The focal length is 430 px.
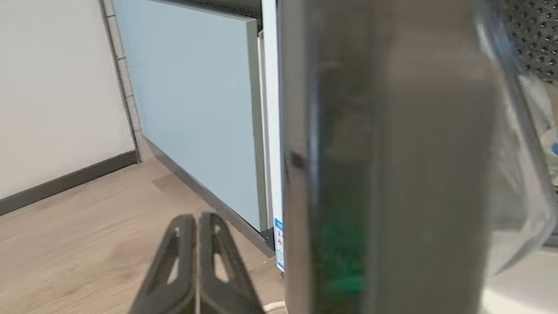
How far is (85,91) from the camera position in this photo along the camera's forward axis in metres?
1.124

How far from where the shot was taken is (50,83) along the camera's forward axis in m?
1.068

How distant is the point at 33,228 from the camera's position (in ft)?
3.196

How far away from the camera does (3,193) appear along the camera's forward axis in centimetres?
109.6

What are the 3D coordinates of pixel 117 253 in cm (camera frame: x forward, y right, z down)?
(89.2, -35.0, 21.1)

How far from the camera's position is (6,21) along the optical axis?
959 millimetres

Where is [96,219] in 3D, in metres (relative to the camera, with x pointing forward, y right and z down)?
(1.000, -0.447, 0.153)

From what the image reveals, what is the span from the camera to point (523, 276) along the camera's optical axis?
0.425 m

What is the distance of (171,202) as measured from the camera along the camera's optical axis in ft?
3.460

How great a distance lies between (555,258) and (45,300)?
804mm

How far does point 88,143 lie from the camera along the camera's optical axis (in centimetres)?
118.1

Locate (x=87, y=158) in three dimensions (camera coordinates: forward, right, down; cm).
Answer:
(119.5, -56.0, 0.4)

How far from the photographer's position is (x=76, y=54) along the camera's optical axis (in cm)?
107.6
